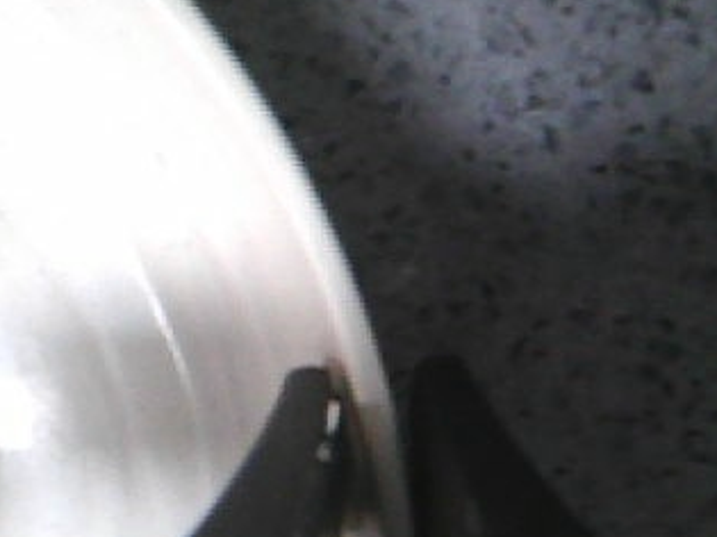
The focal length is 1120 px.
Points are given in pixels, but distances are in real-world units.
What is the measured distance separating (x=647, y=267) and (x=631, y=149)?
1.4 cm

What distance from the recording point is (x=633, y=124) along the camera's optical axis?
0.423ft

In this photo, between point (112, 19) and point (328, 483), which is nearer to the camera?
point (328, 483)

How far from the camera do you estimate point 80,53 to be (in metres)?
0.132

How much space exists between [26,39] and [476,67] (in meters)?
0.054

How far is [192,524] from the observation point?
0.141 m

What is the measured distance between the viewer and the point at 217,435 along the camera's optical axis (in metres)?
0.137

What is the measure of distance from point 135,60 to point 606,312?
63 mm

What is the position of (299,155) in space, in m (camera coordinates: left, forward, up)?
(0.007, 0.135, 0.014)

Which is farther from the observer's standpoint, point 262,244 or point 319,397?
point 262,244

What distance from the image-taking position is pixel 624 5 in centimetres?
12.7

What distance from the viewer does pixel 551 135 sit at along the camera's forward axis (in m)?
0.131

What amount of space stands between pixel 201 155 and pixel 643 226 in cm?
5.2

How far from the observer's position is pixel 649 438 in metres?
0.135

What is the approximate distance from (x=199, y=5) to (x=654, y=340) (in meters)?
0.067

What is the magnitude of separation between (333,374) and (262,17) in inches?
1.82

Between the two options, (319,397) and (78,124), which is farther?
(78,124)

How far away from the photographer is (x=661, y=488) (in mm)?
135

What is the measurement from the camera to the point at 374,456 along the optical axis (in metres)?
0.106

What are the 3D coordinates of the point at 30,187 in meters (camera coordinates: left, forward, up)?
(0.040, 0.138, 0.010)

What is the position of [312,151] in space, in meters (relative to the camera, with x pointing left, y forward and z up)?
(0.006, 0.135, 0.014)
